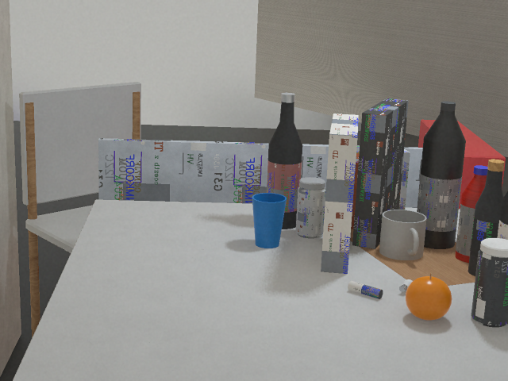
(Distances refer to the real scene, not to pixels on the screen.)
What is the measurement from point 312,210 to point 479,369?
2.075 ft

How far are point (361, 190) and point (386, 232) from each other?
10.4 centimetres

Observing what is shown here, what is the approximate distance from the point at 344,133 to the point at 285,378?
0.543 meters

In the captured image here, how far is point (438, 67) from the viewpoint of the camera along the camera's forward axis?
6074mm

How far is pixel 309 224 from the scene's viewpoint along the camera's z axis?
6.321 feet

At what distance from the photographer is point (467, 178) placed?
2803 millimetres

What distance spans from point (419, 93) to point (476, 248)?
4611 millimetres

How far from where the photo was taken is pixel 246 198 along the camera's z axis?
2.328m

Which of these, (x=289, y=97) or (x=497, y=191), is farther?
(x=289, y=97)

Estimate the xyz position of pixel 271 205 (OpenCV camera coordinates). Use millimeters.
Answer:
(35, 30, 1831)

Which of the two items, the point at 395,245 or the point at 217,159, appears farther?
the point at 217,159

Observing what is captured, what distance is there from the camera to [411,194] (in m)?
2.342

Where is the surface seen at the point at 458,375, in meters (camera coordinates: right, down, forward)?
(0.312, 0.282, 1.354)

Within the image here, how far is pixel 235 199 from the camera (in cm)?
232.7

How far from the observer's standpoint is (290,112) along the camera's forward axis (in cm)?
194.6

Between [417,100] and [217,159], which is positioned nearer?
[217,159]

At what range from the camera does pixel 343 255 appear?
173.4 cm
